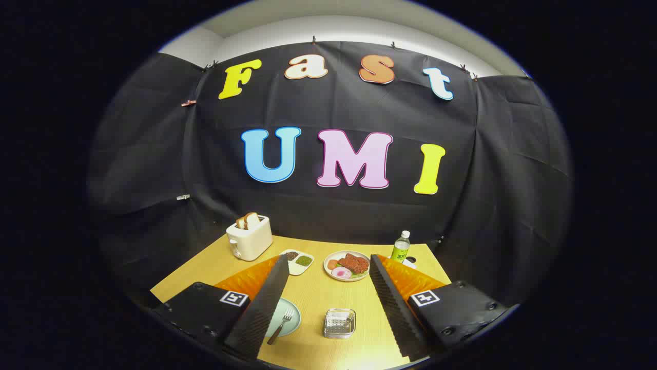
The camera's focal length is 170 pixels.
* **the surface at (268,155) depth (from camera):** 77.4cm.
* **camera-to-surface at (255,263) distance:** 62.9cm.
* **the surface at (292,248) camera depth:** 78.8cm.
* **the surface at (415,159) camera range:** 73.6cm.
* **camera depth of the surface at (423,129):** 68.7cm.
